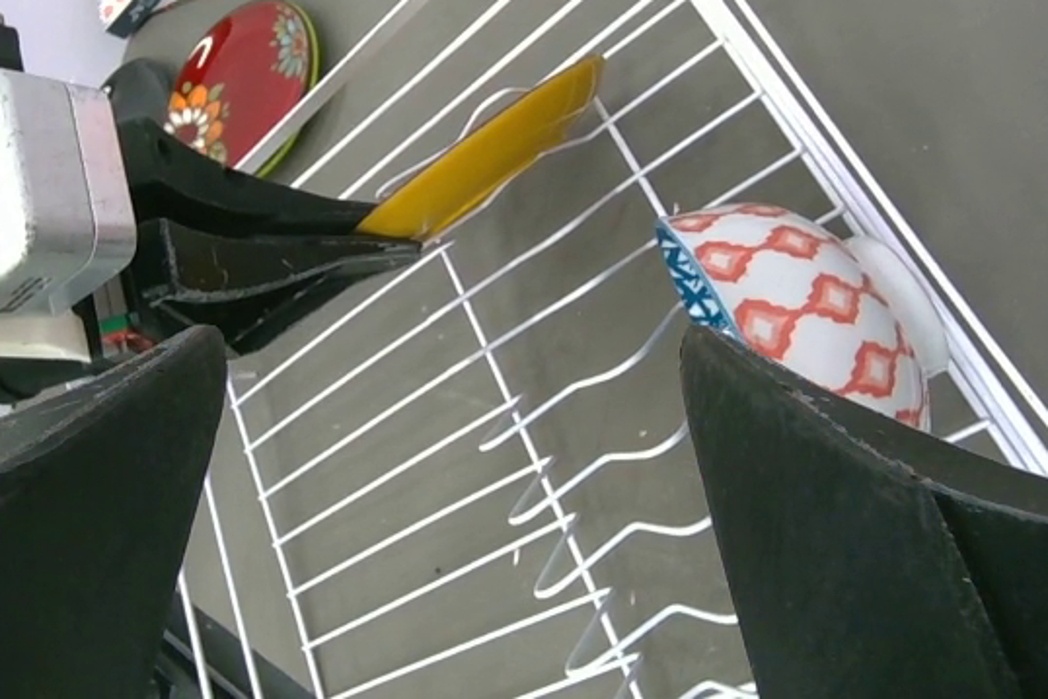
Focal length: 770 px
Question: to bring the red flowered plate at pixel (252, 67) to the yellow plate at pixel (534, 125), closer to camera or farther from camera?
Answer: closer

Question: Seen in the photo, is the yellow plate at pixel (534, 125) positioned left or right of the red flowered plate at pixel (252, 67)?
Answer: right

